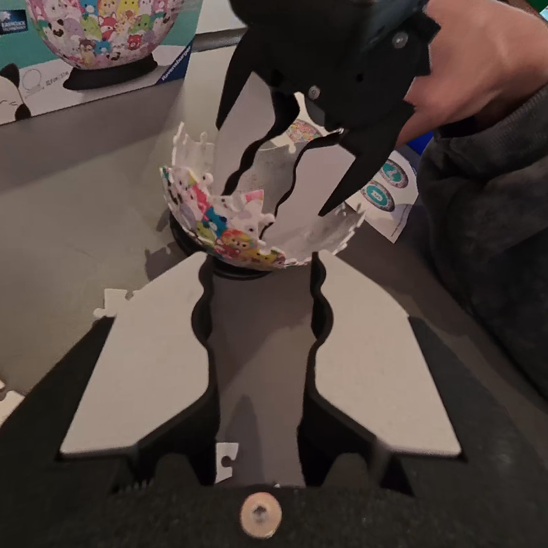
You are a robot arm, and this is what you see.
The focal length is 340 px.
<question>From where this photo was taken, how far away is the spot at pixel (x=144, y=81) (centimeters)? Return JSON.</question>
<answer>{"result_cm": 28.5}</answer>
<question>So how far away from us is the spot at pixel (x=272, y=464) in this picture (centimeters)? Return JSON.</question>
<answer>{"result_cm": 18.9}</answer>
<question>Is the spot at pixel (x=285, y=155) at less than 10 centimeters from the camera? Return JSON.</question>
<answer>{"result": false}</answer>
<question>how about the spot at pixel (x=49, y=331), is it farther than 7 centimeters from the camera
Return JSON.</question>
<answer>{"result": true}</answer>
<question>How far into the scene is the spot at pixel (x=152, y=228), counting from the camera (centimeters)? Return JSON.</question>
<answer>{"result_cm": 23.0}</answer>
